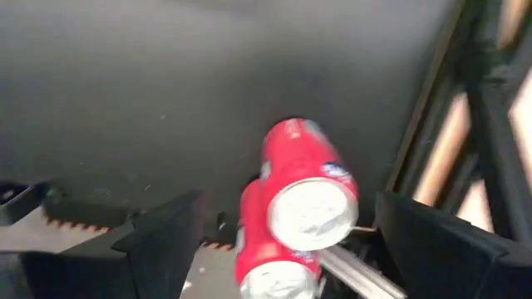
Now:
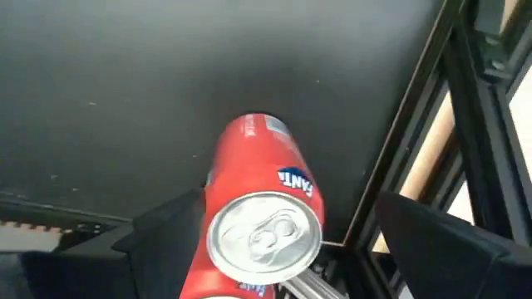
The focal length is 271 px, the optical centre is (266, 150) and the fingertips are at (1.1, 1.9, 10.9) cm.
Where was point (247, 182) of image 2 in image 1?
[297, 172]
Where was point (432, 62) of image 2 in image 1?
[447, 67]
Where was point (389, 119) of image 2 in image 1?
[408, 115]
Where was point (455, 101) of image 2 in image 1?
[467, 101]
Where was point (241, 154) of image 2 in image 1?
[288, 151]
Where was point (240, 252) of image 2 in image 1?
[292, 226]
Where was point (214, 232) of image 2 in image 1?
[271, 212]
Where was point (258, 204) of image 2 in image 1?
[307, 188]
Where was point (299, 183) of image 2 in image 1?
[336, 171]
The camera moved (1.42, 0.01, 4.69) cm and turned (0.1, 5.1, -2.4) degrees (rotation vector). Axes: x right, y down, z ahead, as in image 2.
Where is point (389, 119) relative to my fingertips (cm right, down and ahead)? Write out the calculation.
Match in image 1: (408, 115)
Lens distortion: small
Corrected for the turn = (408, 115) rotated by (-0.1, -5.1, 2.4) degrees = (380, 122)
Parallax in x = 380 − 389 = -9 px, too small to triangulate
Depth ≈ 24.3 cm
Right of the camera = (x − centre x) × depth ÷ focal length = (389 − 266) × 24.3 ÷ 271 = 11.0 cm
Down from the camera = (y − centre y) × depth ÷ focal length = (119 − 150) × 24.3 ÷ 271 = -2.8 cm
Offset = (right, down, depth) − fingertips = (11.0, -2.8, 24.3) − (1.1, 1.9, 10.9) = (9.9, -4.7, 13.4) cm
Between the fingers? no
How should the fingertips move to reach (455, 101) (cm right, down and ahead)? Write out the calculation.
Match in image 1: (467, 101)
Lens distortion: small
Corrected for the turn = (467, 101) rotated by (-0.1, -5.1, 2.4) degrees = (433, 112)
Parallax in x = 433 − 455 = -22 px
Pixels from centre = 433 − 266 = 167 px
Depth = (focal length × move right − pixels from centre × move ahead) ÷ parallax = (271 × 1.42 − 167 × 4.69) ÷ (-22) = (384.82 − 783.23) ÷ (-22) = -398.41 ÷ (-22) = 18.1 cm
Right of the camera ≈ 12.8 cm
Down from the camera ≈ -3.3 cm
Offset = (right, down, depth) − fingertips = (12.8, -3.3, 18.1) − (1.1, 1.9, 10.9) = (11.7, -5.2, 7.2) cm
Between the fingers? no
